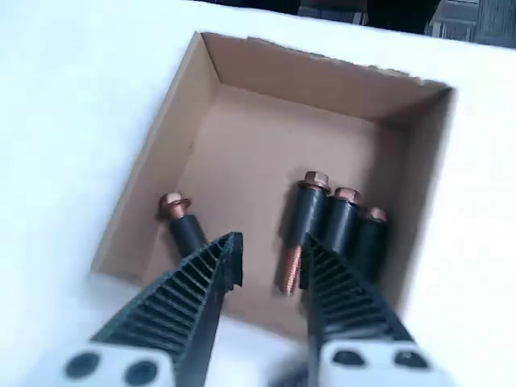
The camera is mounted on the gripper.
width of the copper bolt at column 174, row 205 (inches) = 0.7
depth at the cardboard box at column 256, row 113 (inches) = 9.9
